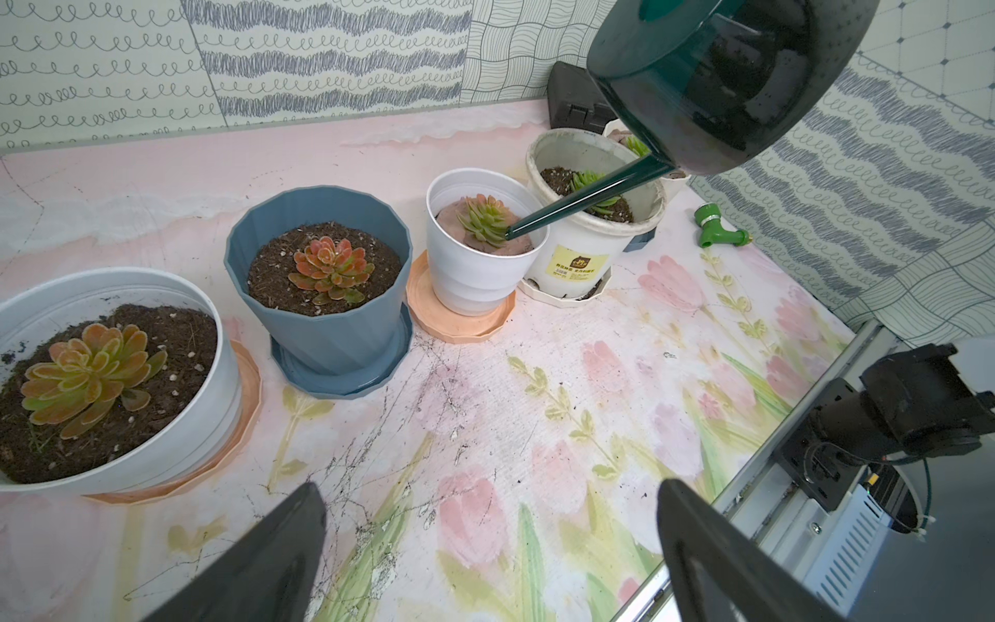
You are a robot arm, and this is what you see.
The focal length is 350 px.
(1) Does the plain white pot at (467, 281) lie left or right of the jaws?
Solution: left
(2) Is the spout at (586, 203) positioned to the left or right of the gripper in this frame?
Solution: right
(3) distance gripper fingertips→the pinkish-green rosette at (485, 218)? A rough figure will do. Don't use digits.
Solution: eleven inches
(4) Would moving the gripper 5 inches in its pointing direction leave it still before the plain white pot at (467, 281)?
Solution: yes
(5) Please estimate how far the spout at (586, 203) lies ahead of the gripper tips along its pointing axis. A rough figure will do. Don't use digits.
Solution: eleven inches
